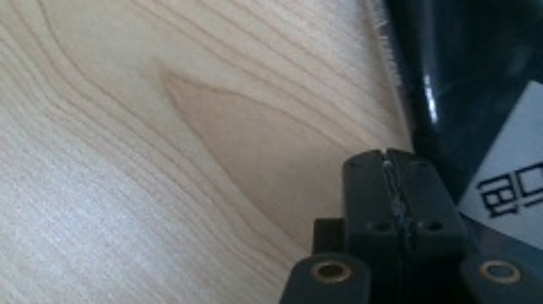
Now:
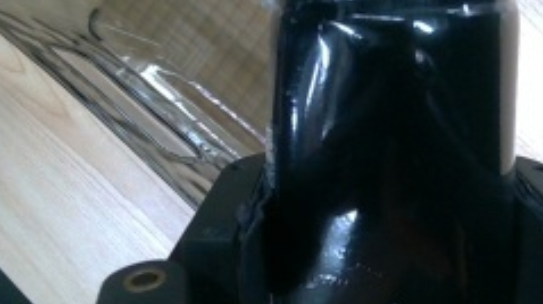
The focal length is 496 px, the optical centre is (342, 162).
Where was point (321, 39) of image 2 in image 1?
moved
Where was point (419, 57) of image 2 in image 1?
moved
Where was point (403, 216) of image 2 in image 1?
moved
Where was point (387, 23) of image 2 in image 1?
moved
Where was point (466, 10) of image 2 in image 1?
out of view
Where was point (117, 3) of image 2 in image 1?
out of view
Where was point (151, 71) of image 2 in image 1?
out of view
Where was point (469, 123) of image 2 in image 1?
moved
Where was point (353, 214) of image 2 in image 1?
moved
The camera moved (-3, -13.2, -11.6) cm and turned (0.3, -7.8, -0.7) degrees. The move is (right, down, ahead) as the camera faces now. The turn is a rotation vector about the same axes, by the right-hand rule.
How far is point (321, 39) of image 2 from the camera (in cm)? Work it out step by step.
Match in image 1: it moved, so can't triangulate
Depth by eye ≈ 7.4 cm
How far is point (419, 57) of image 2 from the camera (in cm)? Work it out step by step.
Match in image 1: it moved, so can't triangulate
Depth by eye ≈ 7.2 cm
